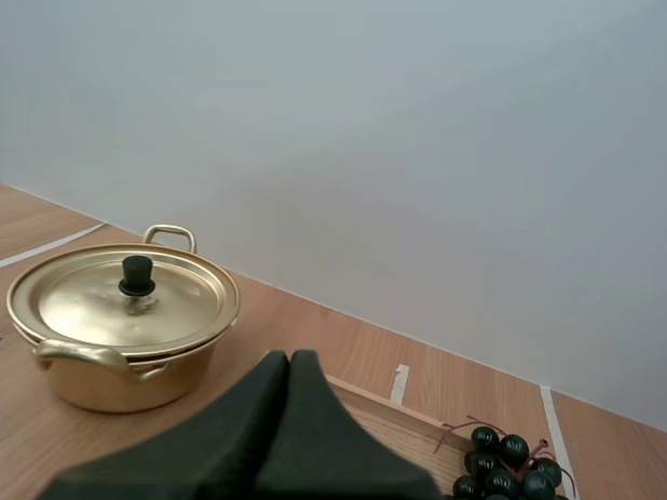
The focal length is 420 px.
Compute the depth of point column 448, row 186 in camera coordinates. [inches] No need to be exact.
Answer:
Estimated at 17 in.
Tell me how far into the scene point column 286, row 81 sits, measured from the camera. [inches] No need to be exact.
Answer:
18 in or so.
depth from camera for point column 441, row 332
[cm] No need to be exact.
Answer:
It's 50 cm away.
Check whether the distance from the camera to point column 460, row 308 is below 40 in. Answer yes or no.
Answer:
yes
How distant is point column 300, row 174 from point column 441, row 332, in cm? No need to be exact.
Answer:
It's about 25 cm.
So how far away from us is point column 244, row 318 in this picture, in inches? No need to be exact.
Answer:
19 in.
